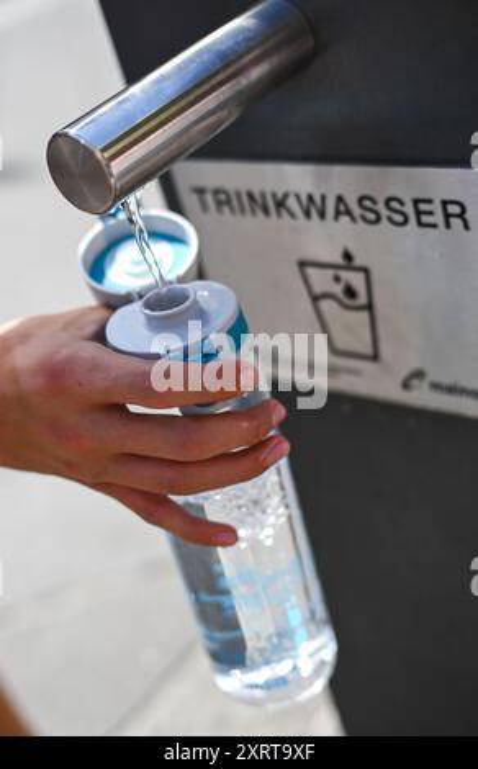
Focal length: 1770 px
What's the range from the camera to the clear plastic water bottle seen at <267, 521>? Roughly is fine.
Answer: 37 in
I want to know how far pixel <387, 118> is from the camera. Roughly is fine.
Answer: 32 in
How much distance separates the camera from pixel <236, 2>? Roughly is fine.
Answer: 33 in
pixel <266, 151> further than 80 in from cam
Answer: Nope
